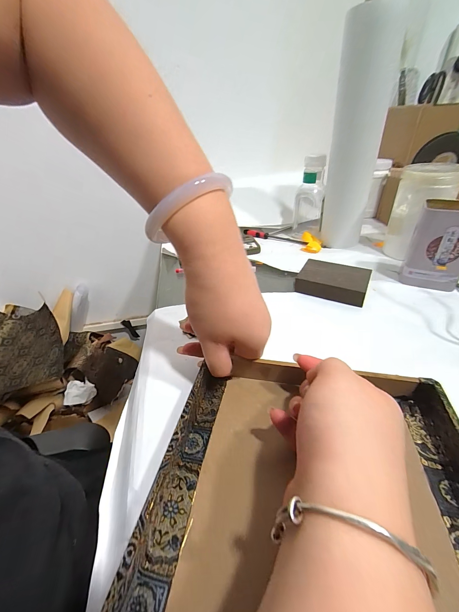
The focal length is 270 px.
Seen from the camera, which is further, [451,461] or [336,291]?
[336,291]

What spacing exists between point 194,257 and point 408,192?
16.33 inches

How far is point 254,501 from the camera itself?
7.41 inches

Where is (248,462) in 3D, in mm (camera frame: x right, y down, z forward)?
(15, 122, 210)

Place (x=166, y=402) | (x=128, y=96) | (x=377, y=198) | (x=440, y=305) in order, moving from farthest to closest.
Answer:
(x=377, y=198), (x=440, y=305), (x=166, y=402), (x=128, y=96)

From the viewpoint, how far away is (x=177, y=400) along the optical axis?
0.267 metres

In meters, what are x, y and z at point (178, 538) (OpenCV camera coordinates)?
(-0.033, 0.149, 0.174)

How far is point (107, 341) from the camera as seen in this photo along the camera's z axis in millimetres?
866

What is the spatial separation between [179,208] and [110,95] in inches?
3.70

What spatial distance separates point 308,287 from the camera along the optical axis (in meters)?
0.400

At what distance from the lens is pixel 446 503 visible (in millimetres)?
181

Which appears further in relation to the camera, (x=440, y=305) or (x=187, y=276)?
(x=440, y=305)

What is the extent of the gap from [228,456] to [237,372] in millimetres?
80

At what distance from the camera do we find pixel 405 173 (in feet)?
1.434

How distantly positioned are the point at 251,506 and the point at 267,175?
753 mm

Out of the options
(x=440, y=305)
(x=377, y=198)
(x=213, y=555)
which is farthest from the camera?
(x=377, y=198)

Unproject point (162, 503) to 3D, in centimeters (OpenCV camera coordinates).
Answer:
(-4.5, 13.4, 18.3)

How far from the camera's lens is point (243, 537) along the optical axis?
6.76 inches

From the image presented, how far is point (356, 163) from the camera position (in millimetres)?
537

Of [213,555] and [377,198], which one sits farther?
[377,198]

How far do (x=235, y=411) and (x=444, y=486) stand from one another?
0.159 m

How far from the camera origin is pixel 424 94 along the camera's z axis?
0.597m

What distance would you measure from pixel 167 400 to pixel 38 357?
2.140 feet
